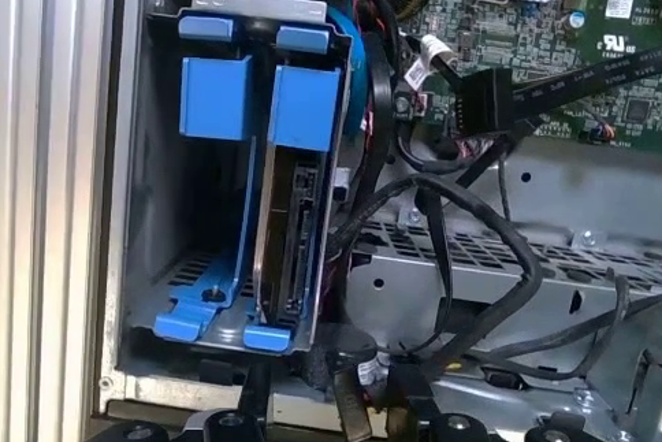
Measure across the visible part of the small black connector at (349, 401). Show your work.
Real size ~ 2.2 cm
Opposite edges: (342, 368), (359, 441)
Size in pixels = sqrt((359 - 342)**2 + (441 - 368)**2) = 75 px
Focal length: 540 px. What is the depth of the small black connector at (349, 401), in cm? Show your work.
Depth = focal length * real size / size in pixels = 540 * 2.2 / 75 = 15.8 cm
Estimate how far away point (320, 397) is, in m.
0.184
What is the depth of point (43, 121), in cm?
34.6
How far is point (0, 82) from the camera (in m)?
0.343
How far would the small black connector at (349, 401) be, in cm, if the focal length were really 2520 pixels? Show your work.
Depth = focal length * real size / size in pixels = 2520 * 2.2 / 75 = 73.9 cm
